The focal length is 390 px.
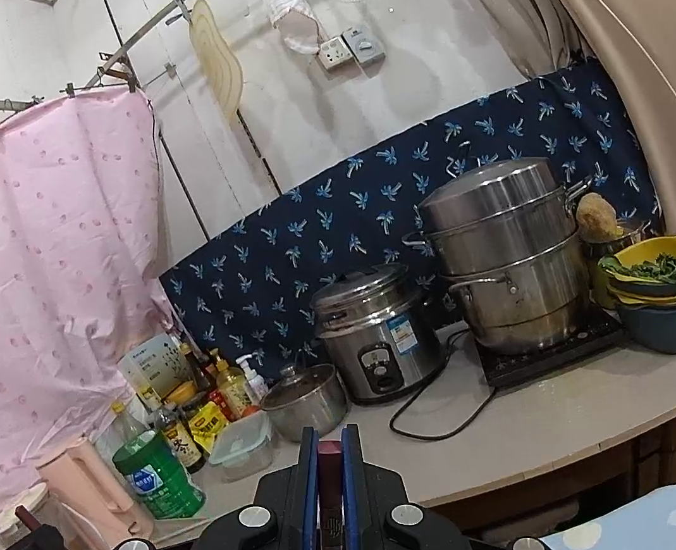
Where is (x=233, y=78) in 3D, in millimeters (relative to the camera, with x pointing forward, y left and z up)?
(839, 244, 482)

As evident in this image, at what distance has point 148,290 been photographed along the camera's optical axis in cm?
109.9

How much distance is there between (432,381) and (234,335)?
2.171 feet

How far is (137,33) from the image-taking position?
3.076 ft

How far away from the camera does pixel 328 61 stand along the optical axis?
1.01 meters

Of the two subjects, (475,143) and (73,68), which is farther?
(73,68)

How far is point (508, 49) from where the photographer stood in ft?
3.05

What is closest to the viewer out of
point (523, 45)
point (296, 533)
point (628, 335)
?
point (296, 533)

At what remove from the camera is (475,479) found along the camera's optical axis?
458 millimetres

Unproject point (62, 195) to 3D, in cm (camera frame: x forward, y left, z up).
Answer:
(86.8, 74.3, 25.2)

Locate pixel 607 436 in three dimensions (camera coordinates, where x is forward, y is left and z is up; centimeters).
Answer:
(40.0, -36.5, -19.7)

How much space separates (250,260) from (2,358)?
71.3cm

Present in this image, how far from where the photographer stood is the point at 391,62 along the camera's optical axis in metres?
1.01

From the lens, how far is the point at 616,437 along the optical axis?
0.39 metres

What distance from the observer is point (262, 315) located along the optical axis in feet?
3.78

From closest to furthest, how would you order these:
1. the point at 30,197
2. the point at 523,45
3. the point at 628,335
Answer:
the point at 628,335, the point at 30,197, the point at 523,45

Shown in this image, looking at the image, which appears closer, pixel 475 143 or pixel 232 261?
pixel 475 143

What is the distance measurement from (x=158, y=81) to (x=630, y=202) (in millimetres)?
1453

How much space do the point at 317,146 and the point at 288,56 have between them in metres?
0.32

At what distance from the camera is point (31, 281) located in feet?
2.42

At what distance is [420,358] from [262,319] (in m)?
0.55

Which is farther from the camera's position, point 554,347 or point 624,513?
point 554,347

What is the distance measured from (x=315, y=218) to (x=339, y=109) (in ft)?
1.12
